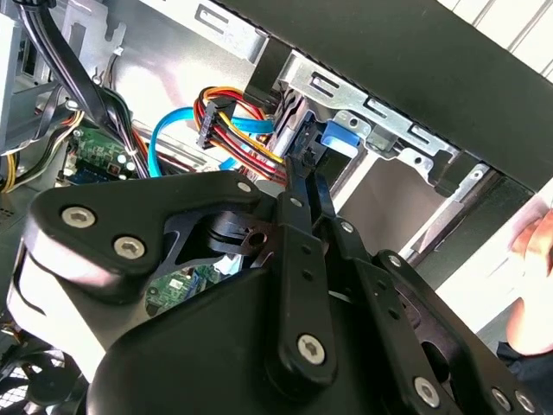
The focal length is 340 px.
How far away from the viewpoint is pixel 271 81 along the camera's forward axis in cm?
13.0

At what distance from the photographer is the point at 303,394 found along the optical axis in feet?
0.199

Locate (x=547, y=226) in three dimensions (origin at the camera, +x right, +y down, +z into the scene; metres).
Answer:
(0.265, 0.021, 0.330)

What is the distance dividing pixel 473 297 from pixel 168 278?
36.1 cm

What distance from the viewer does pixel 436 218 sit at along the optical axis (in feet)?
0.529

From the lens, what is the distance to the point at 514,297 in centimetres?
40.6

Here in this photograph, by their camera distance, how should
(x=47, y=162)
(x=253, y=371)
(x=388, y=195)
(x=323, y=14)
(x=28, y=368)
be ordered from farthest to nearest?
(x=28, y=368)
(x=47, y=162)
(x=388, y=195)
(x=323, y=14)
(x=253, y=371)

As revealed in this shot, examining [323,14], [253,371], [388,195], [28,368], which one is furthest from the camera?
[28,368]

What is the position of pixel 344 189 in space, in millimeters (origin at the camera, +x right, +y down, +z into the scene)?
(34, -8, 170)

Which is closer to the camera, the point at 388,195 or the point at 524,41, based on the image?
the point at 388,195

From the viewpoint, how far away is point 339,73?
128 millimetres

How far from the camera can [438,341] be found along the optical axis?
95mm

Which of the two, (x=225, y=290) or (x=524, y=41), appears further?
(x=524, y=41)

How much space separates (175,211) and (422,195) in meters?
0.157

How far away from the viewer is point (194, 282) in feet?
1.225

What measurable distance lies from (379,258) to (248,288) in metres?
0.053

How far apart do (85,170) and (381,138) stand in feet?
0.884

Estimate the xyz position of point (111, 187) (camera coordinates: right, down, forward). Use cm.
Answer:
(-4.0, -0.4, 8.3)

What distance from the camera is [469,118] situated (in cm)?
13.2

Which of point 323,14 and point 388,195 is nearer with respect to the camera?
point 323,14

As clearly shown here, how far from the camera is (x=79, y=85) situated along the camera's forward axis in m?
0.178

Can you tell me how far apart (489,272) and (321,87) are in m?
0.365
